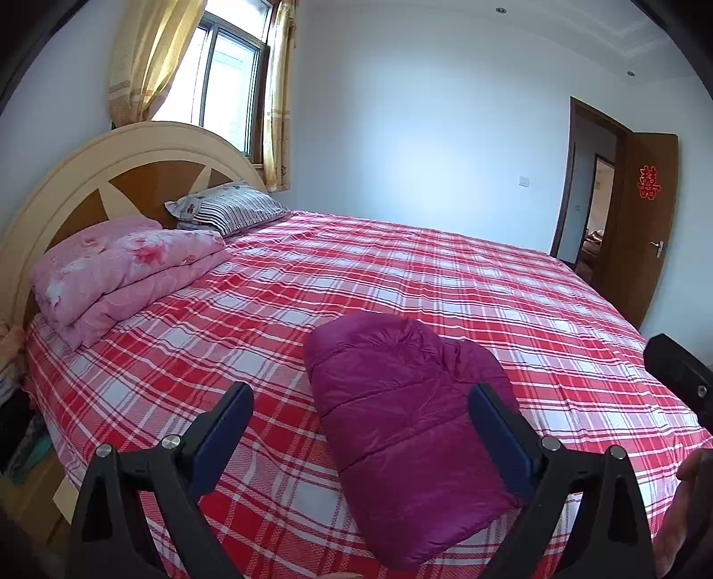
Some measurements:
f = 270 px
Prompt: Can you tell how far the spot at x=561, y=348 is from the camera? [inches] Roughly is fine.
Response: I'd estimate 19 inches.

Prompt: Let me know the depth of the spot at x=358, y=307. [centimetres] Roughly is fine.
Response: Roughly 58 centimetres from the viewpoint.

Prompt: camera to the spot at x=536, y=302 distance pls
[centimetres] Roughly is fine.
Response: Roughly 68 centimetres.

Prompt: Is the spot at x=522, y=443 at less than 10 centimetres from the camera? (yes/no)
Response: Yes.

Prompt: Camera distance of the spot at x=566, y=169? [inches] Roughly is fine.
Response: Approximately 67 inches.

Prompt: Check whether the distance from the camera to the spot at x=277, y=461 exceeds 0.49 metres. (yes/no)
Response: No.

